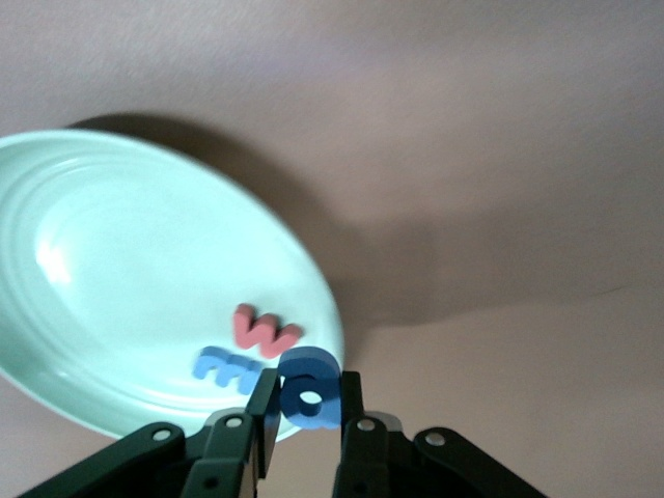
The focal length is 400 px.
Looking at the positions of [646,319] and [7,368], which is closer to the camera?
[646,319]

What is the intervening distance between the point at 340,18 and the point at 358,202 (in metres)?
0.071

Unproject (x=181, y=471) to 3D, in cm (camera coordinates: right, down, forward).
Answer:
(-4.1, 5.8, 10.5)

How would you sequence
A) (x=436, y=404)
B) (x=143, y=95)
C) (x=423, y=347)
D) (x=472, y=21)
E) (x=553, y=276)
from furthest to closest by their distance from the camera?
(x=436, y=404) → (x=423, y=347) → (x=553, y=276) → (x=143, y=95) → (x=472, y=21)

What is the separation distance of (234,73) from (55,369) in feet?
0.690

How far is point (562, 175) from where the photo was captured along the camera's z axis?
6.38 inches

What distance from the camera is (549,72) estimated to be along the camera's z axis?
0.143m

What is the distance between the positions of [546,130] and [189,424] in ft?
0.843

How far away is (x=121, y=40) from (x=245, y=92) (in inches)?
1.96

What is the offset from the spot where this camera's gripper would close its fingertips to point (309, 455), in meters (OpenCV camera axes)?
(-0.008, 0.083, 0.122)

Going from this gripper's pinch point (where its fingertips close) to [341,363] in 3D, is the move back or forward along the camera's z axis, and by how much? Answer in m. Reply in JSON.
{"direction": "forward", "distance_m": 0.057}

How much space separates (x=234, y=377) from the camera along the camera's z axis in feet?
0.772

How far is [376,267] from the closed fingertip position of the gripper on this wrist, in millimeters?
70

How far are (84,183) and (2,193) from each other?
0.130 feet

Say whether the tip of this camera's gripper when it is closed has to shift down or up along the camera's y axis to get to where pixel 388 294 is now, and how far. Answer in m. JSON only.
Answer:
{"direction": "up", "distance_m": 0.042}

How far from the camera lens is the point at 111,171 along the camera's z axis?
171 millimetres

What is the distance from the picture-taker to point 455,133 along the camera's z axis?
0.517 ft

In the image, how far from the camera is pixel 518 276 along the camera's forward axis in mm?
189

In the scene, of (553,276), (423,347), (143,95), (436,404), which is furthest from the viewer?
(436,404)

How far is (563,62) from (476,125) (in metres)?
0.035

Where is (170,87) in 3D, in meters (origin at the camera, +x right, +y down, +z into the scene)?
(-0.065, -0.066, 0.159)

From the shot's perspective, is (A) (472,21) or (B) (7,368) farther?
(B) (7,368)

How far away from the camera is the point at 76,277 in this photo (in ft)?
0.694

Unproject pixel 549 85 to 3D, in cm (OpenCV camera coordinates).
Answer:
(7.8, -6.1, 14.5)

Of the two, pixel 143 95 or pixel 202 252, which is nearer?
pixel 143 95

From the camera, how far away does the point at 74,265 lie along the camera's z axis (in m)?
0.207

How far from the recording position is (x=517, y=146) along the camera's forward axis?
15.8cm
